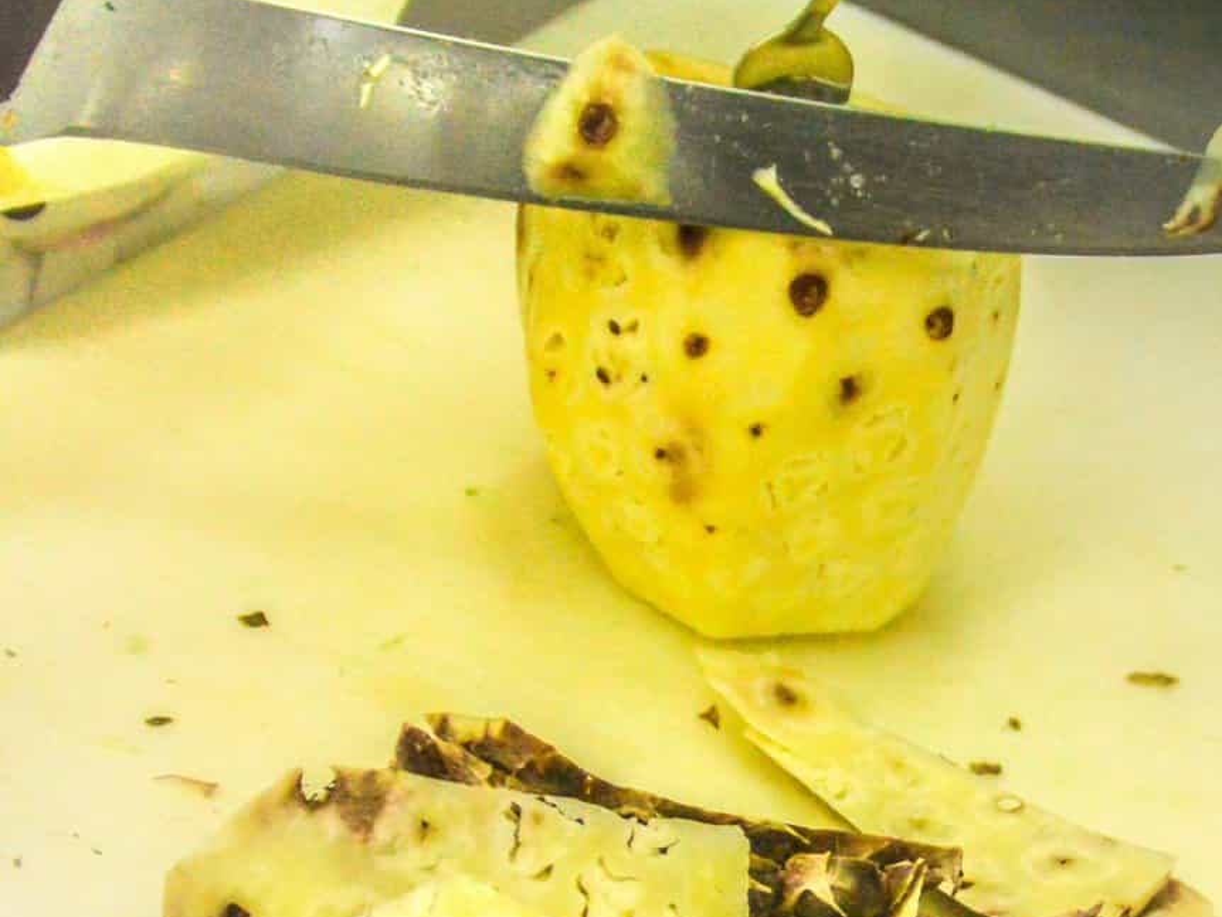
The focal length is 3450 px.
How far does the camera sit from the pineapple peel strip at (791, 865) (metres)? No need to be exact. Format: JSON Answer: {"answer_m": 0.66}
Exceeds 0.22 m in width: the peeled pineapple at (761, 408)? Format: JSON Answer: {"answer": false}
